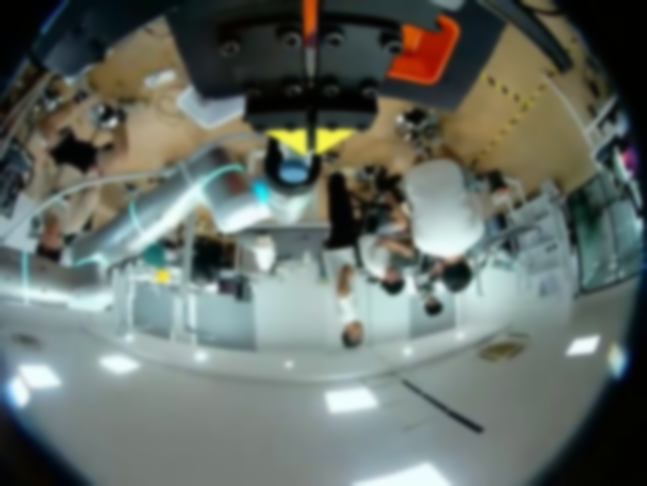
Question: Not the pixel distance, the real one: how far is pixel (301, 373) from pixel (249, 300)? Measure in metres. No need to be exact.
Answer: ~2.3 m

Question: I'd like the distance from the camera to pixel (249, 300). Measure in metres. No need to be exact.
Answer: ~4.7 m

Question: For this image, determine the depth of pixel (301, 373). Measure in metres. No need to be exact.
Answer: ~3.0 m

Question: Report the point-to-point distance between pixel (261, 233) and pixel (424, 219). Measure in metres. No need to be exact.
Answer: ~1.1 m

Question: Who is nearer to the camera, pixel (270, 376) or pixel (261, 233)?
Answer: pixel (261, 233)

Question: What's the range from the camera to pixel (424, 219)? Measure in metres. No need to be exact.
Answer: ~1.1 m

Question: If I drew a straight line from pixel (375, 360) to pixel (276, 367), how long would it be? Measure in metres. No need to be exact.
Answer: ~1.8 m

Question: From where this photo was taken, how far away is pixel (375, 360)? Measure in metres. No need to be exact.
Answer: ~3.4 m

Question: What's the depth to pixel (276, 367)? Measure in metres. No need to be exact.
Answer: ~3.3 m

